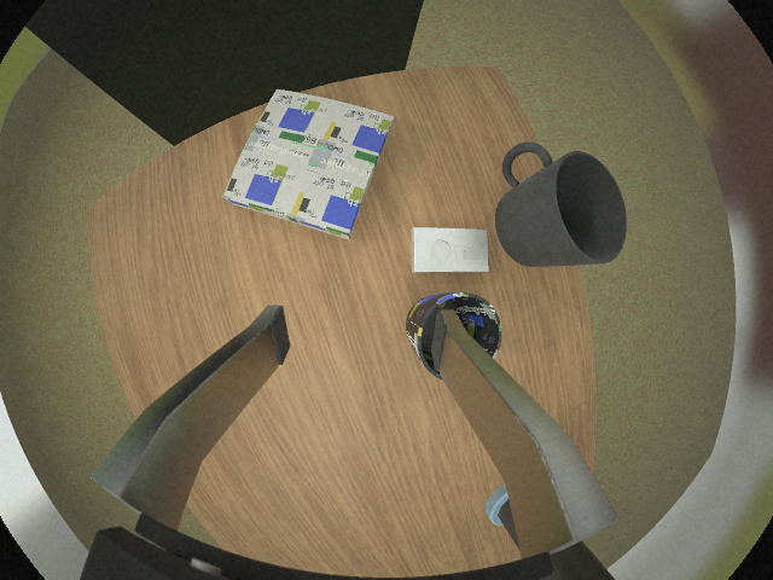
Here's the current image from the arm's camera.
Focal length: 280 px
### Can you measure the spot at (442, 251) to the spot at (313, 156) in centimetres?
15.6

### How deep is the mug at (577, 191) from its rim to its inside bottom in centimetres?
10.4

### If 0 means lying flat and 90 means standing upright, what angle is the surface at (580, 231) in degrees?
88

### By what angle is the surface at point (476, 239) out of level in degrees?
0

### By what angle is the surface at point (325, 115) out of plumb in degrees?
90

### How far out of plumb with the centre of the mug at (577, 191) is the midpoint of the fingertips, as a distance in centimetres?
21.4

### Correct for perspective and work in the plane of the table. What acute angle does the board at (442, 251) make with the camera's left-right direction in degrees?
1

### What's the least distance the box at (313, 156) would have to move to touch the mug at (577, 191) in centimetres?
11.7

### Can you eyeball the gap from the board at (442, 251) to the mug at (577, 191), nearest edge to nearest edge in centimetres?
1.8

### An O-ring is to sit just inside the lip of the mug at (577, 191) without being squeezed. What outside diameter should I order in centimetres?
9.5

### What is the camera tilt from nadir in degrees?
6

